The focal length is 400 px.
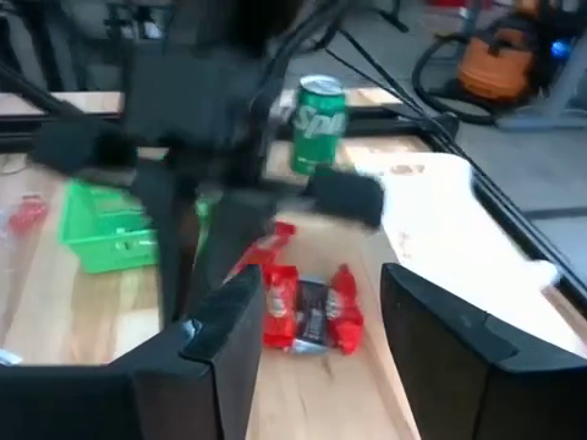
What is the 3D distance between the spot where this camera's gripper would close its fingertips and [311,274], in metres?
0.305

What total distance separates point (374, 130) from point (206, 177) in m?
0.478

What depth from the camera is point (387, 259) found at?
13.92 inches

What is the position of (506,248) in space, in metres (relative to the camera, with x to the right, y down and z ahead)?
(0.208, 0.028, 0.386)

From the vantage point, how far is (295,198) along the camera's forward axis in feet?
0.666

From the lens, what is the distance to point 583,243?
1.791 m

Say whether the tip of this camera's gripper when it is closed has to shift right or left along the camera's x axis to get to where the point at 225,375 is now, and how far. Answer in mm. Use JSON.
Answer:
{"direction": "left", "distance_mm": 21}

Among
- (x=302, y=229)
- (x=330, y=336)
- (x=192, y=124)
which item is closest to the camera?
(x=192, y=124)

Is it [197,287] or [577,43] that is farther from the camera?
[577,43]

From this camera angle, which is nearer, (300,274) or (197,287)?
(197,287)

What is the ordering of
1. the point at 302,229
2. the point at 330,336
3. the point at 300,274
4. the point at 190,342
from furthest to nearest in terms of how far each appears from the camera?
the point at 302,229 > the point at 300,274 > the point at 330,336 > the point at 190,342

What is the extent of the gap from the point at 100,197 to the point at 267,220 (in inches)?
12.22

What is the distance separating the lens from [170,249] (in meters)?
0.203

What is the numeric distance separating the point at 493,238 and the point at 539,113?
279.0 cm

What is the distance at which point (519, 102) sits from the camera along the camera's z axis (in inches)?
108.28

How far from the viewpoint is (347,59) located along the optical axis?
3.178 metres

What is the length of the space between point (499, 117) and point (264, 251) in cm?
267.8

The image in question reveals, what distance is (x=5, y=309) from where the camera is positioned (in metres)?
0.348

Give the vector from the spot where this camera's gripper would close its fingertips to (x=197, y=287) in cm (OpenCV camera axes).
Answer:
(-5.9, 1.7, 9.3)

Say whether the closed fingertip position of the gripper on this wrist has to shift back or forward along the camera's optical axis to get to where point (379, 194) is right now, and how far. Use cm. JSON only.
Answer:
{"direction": "forward", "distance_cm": 8.2}

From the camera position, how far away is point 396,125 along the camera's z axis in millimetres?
644

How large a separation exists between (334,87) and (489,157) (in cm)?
213.2

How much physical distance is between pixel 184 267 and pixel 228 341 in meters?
0.151

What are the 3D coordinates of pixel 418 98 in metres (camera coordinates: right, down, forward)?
(0.882, -0.857, 2.786)

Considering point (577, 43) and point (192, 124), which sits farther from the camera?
point (577, 43)

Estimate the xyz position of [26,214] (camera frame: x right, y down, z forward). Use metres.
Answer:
(-0.295, -0.006, 0.436)

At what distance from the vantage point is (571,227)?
186.8cm
